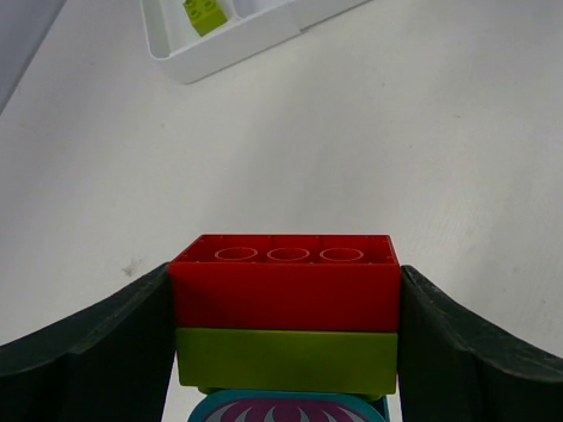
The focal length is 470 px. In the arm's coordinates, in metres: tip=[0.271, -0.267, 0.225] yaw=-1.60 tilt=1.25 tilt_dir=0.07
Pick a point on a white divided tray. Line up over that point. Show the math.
White divided tray: at (235, 49)
Spot straight below the gripper: (282, 276)
Gap right in the image ≈ -0.109 m
Gap up in the image ≈ 0.260 m
Image right, in the arm's axes = (cos(yaw), sin(yaw)) = (cos(-1.60), sin(-1.60)) = (-0.029, -1.000)
Image up, in the arm's axes = (-sin(yaw), cos(yaw)) = (1.000, -0.029)
Move = gap right * image right + gap up * image up = -0.109 * (-0.029, -1.000) + 0.260 * (1.000, -0.029) = (0.263, 0.101) m
Target = tip + move = (0.271, -0.267) + (0.263, 0.101) = (0.534, -0.166) m
Distance to move = sqrt(0.263^2 + 0.101^2) = 0.282 m
Already lined up (within 0.02 m)? 0.282 >= 0.02, so no
